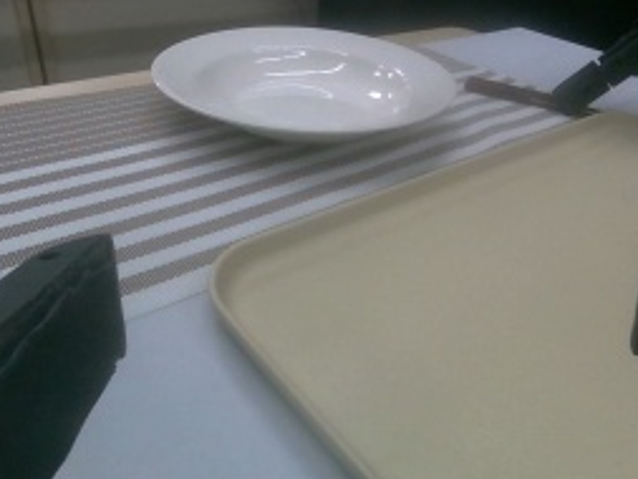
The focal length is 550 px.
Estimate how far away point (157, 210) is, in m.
0.29
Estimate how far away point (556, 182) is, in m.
0.34
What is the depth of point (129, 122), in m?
0.37
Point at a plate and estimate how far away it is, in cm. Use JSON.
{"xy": [306, 76], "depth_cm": 44.9}
